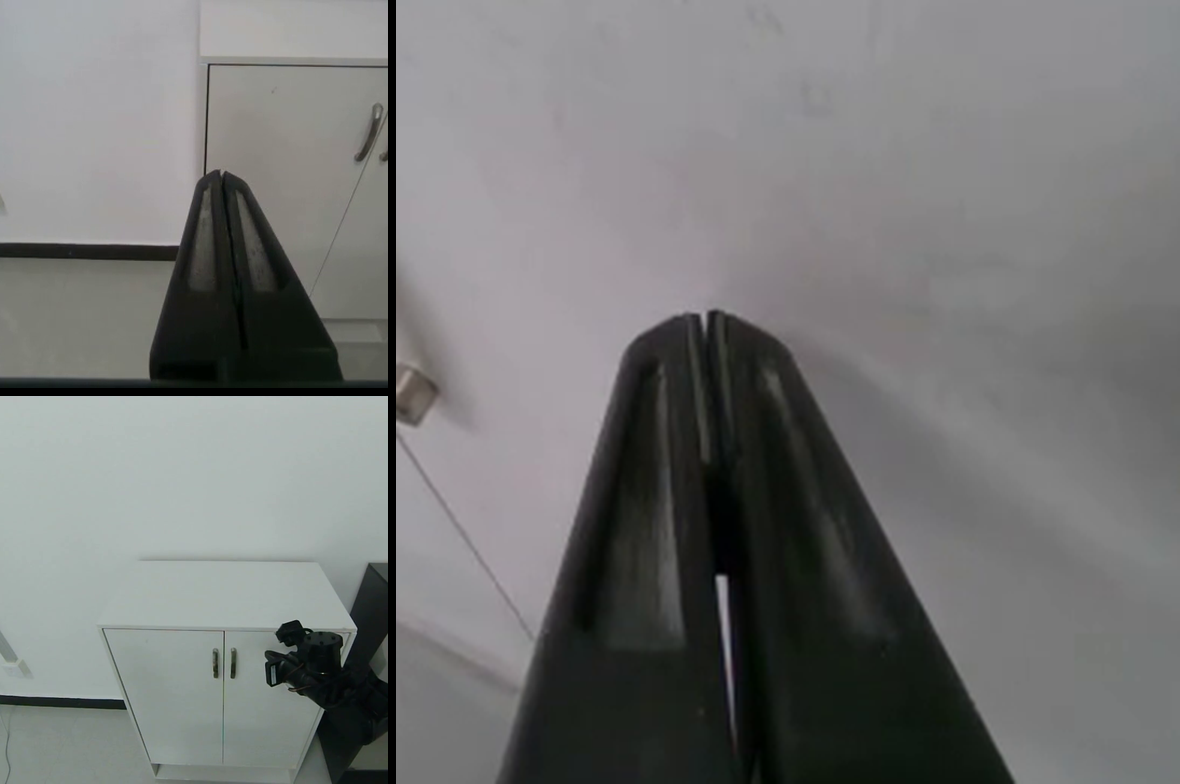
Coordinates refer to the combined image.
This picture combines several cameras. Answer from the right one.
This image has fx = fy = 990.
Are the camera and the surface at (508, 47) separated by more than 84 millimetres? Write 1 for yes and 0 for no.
1

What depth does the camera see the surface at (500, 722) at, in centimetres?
85.0 centimetres

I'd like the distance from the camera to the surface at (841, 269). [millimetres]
138 millimetres

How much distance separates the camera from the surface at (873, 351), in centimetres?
15.2 centimetres

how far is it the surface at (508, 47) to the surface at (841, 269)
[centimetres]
5.4 centimetres

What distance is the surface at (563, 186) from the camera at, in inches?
5.8 inches

